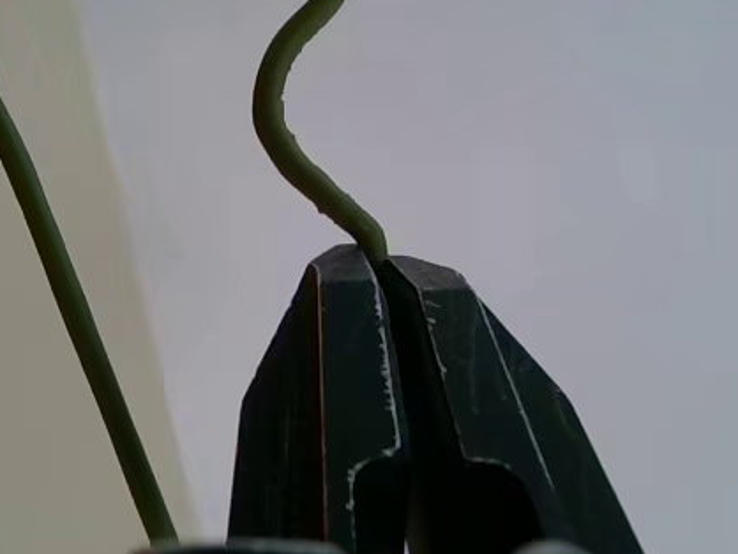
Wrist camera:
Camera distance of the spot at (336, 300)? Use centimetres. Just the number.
7.3
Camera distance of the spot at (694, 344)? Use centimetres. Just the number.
56.0
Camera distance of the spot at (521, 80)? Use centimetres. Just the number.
53.7
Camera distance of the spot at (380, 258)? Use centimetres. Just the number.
8.7
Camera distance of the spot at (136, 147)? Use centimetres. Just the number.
54.7
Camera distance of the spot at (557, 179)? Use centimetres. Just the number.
54.6
